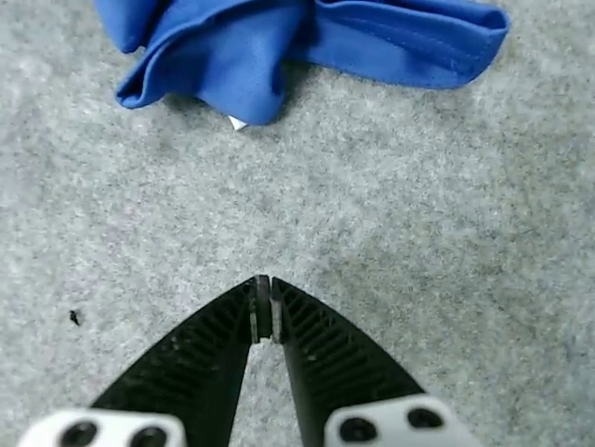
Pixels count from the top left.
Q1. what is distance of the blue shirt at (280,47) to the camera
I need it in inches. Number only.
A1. 6.3

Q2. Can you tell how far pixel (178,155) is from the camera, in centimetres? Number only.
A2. 17.4

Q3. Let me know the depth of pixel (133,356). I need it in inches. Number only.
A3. 6.8

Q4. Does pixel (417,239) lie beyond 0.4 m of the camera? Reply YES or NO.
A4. NO

